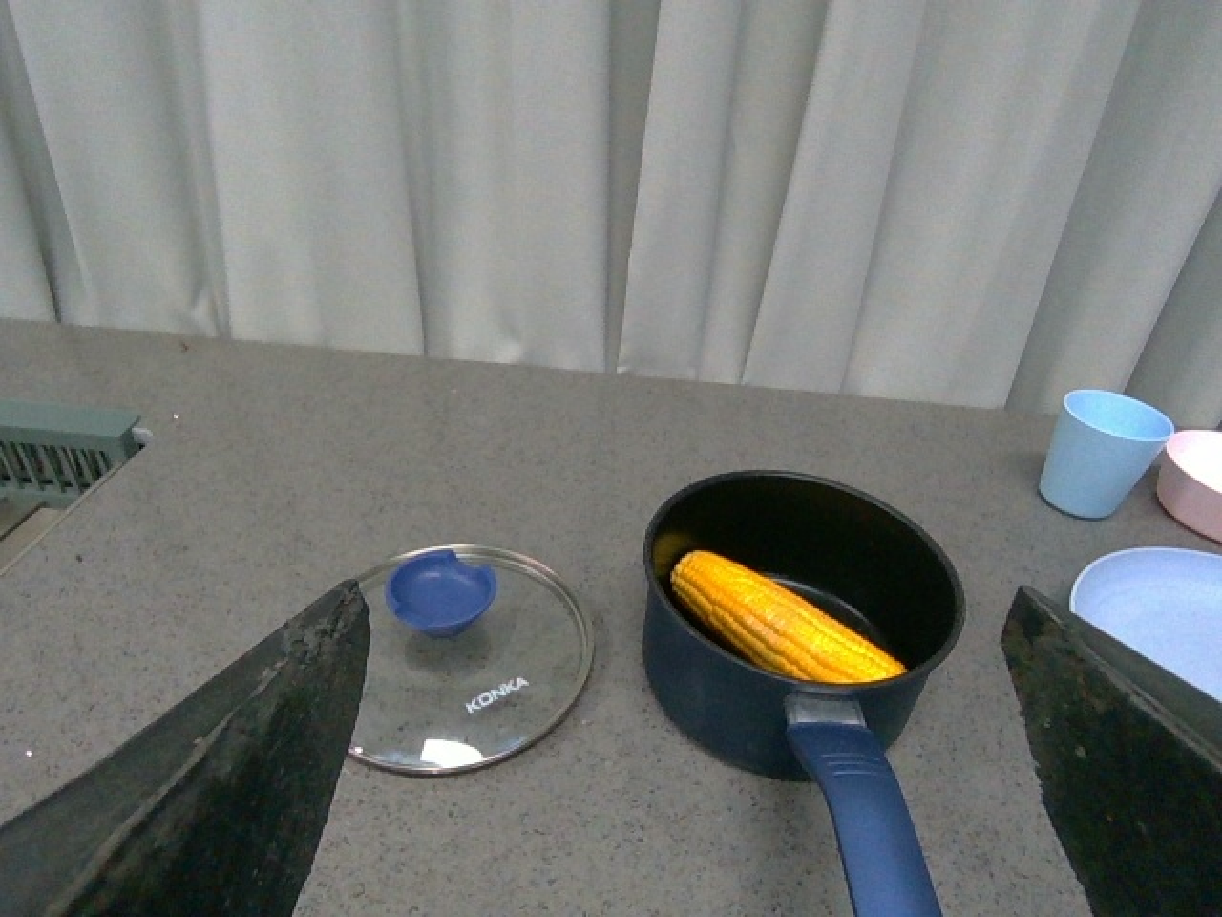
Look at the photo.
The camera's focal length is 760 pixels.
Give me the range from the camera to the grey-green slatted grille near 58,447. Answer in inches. It's roughly 24.9 in from the lens.
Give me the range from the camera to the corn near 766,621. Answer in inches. It's roughly 15.7 in from the lens.
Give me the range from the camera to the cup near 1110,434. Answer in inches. It's roughly 21.8 in from the lens.
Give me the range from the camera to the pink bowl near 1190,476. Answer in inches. It's roughly 23.0 in from the lens.
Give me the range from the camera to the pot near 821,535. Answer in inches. It's roughly 18.9 in from the lens.
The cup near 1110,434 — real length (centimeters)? Approximately 10.5 cm.
